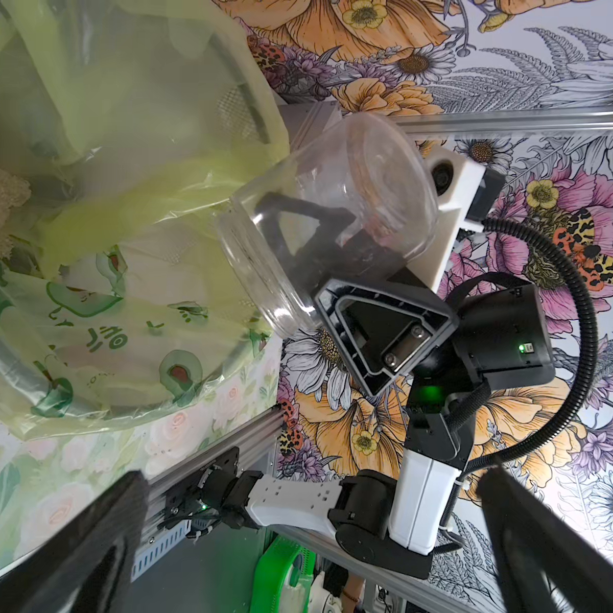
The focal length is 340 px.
Describe the move, relative to the hand, that would put the fingertips at the yellow-green bag located at x=113, y=100. (in millimeters) Use signs: + is right and down and forward.
(-132, -94, 189)
